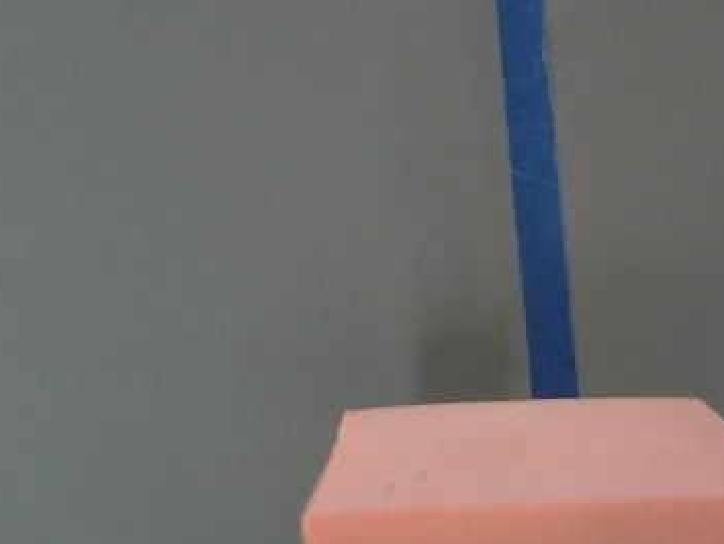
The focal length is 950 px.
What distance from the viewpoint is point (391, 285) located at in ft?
0.652

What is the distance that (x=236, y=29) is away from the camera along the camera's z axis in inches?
7.81

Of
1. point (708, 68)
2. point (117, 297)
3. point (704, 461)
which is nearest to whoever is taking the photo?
point (704, 461)

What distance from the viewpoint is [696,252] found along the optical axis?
0.190m

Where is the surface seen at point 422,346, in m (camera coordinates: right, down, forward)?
(0.013, 0.016, 0.199)

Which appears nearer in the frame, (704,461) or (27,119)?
(704,461)

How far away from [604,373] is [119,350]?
0.334 feet

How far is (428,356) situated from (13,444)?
0.090 meters

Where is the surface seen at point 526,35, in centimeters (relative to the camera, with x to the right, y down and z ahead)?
(3.4, -4.9, 19.1)

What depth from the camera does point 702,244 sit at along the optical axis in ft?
0.622

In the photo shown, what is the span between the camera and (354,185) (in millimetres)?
198

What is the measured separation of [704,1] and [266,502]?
0.138 m

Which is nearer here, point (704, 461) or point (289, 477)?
point (704, 461)

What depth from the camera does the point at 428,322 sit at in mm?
198

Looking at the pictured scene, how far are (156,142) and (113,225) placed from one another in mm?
20

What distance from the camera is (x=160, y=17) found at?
200 mm

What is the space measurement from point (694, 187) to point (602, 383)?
0.147 ft

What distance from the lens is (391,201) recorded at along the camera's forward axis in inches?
7.77

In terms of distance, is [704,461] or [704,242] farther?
[704,242]

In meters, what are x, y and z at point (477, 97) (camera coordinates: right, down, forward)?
(0.024, -0.036, 0.193)

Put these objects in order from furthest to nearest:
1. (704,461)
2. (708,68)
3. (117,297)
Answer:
(117,297) → (708,68) → (704,461)

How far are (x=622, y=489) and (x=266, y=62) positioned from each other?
0.121m

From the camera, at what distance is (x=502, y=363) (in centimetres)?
19.7
